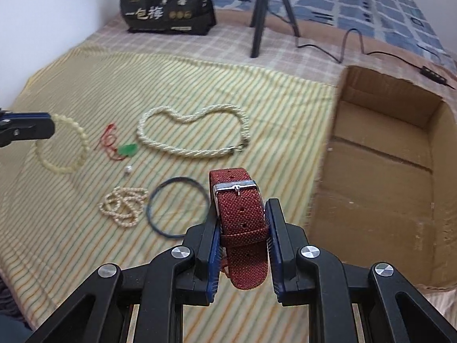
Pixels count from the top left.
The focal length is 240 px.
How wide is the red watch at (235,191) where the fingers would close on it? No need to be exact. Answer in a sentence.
In reality, the red watch at (235,191) is 19 mm wide.

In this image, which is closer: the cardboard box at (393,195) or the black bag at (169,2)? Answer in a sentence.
Between the cardboard box at (393,195) and the black bag at (169,2), the one that comes first in depth is the cardboard box.

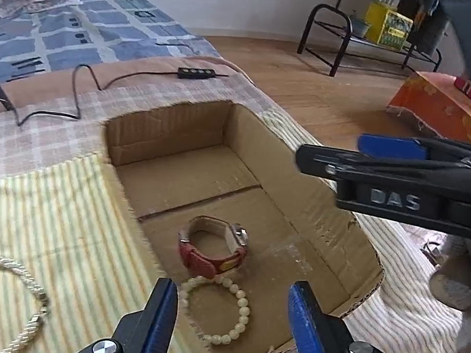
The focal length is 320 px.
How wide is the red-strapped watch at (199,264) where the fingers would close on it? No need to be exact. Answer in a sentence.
In reality, the red-strapped watch at (199,264) is 55 mm wide.

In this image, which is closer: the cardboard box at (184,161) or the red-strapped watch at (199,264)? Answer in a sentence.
Between the cardboard box at (184,161) and the red-strapped watch at (199,264), the one that comes first in depth is the red-strapped watch.

